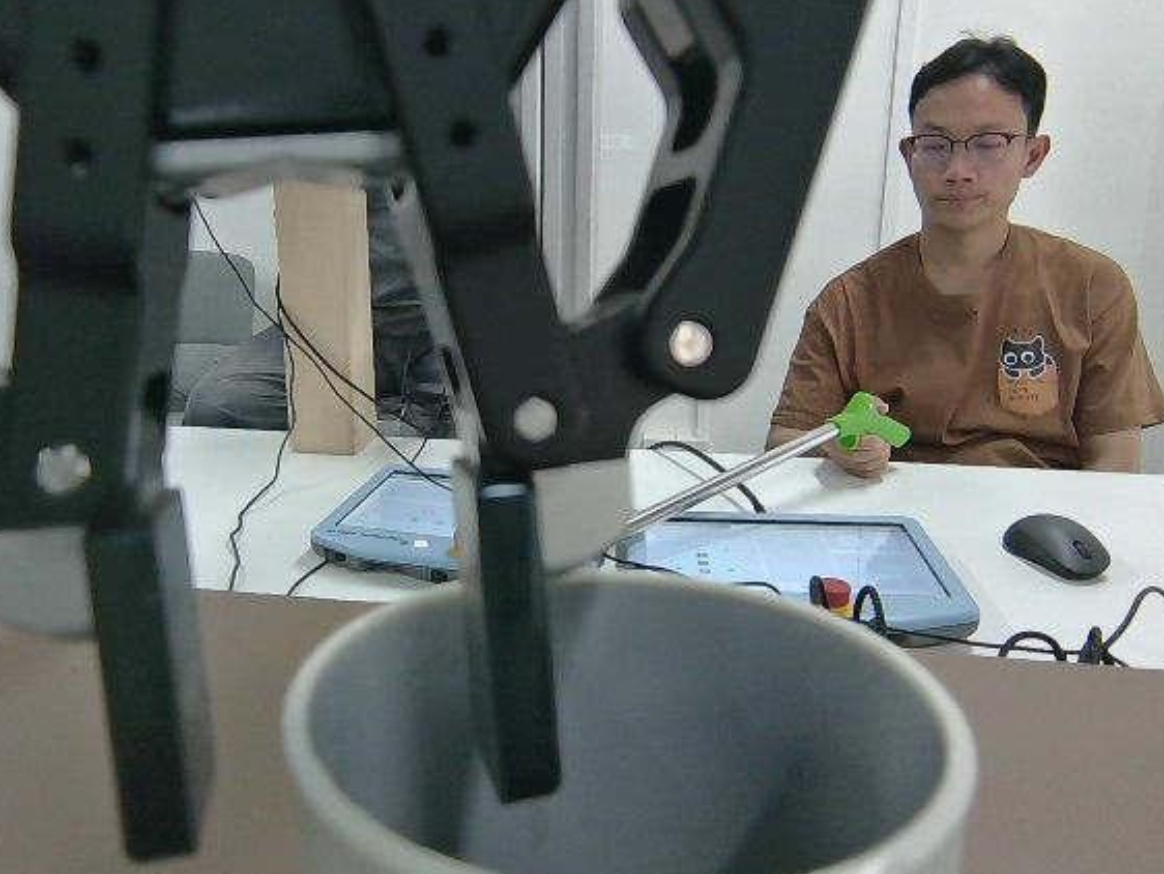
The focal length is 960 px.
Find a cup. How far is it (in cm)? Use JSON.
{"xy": [752, 742], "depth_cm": 14.9}
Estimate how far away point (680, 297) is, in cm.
11.3
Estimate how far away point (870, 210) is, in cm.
237.3
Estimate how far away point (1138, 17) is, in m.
2.175
